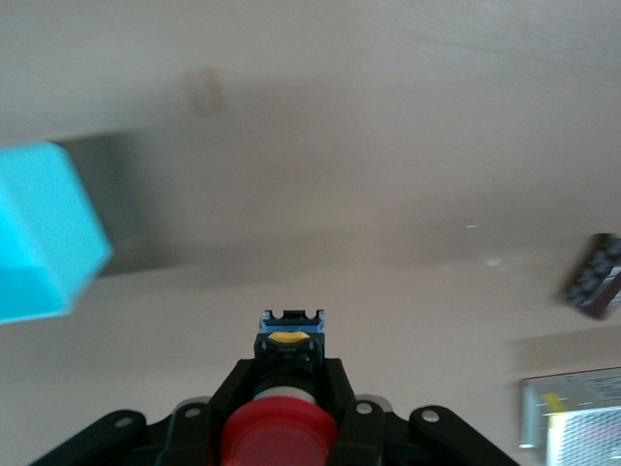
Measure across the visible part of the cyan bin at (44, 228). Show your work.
Actual size ≈ 11.6 cm
Opposite edges: (56, 145), (56, 316)
Size in pixels = 316 - 145 = 171 px
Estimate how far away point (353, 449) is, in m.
0.090
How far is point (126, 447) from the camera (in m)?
0.101
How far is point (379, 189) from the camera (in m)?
0.276
